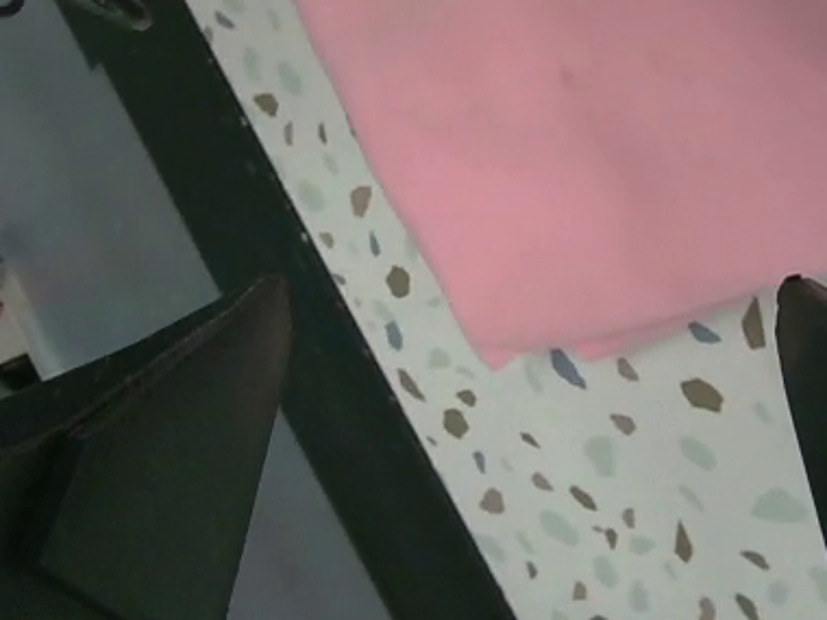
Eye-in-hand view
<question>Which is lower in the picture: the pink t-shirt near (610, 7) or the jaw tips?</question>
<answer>the jaw tips</answer>
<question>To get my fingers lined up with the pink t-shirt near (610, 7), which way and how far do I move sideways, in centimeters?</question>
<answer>right 2.1 cm</answer>
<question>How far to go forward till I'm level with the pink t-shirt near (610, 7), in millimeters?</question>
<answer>116 mm</answer>
